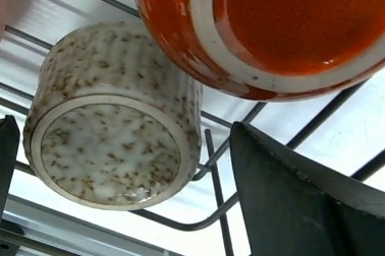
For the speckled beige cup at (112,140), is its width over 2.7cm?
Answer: yes
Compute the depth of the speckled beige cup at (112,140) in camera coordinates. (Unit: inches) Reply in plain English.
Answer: Along the camera's viewing axis, the speckled beige cup at (112,140) is 5in out.
